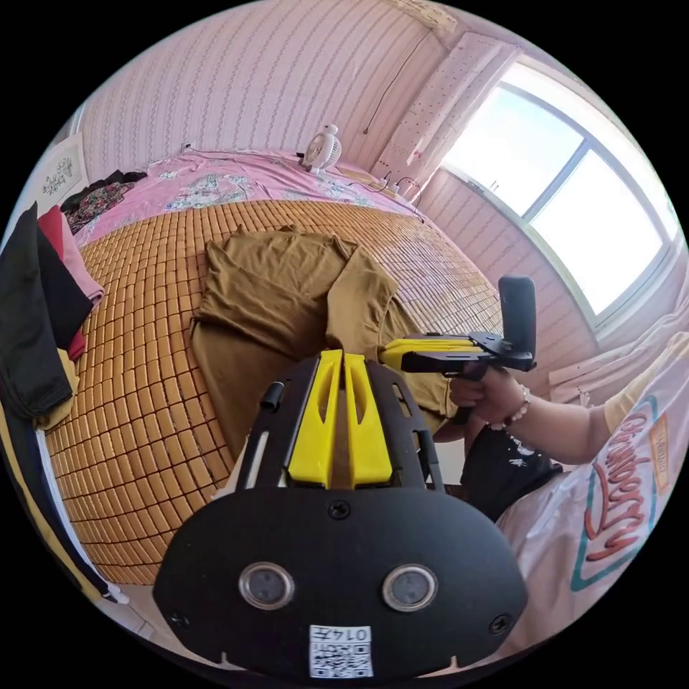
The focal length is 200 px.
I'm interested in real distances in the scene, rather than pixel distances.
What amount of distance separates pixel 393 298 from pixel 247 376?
0.348 meters

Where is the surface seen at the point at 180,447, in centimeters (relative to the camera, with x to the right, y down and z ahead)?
(-20.3, 11.9, 18.1)

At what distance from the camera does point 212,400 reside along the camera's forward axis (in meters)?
0.226

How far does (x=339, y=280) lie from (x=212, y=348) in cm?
28.7

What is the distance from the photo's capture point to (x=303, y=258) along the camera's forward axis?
0.422m

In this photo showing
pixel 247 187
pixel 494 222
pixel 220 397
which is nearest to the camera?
pixel 220 397

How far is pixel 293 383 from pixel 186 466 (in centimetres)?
22.3

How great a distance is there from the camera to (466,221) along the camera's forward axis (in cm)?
117.0

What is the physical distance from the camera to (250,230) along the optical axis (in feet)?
1.361

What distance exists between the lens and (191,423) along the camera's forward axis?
20.2 cm

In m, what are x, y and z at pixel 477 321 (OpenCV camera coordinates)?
(0.444, -0.099, 0.593)

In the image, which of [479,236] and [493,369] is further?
[479,236]

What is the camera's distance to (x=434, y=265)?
0.672m

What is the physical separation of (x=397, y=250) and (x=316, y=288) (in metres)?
0.378

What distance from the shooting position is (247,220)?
43.1 centimetres

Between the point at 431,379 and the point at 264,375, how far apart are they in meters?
0.306

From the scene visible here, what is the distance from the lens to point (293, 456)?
6.4 cm

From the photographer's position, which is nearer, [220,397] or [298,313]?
[220,397]

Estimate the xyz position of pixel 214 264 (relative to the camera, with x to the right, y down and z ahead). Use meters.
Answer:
(-0.241, -0.158, 0.304)

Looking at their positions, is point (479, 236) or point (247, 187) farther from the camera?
point (479, 236)

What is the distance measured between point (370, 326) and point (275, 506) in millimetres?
361

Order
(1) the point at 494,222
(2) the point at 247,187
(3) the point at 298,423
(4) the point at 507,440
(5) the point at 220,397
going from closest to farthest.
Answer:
1. (3) the point at 298,423
2. (5) the point at 220,397
3. (4) the point at 507,440
4. (2) the point at 247,187
5. (1) the point at 494,222

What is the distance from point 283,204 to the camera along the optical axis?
1.732 feet
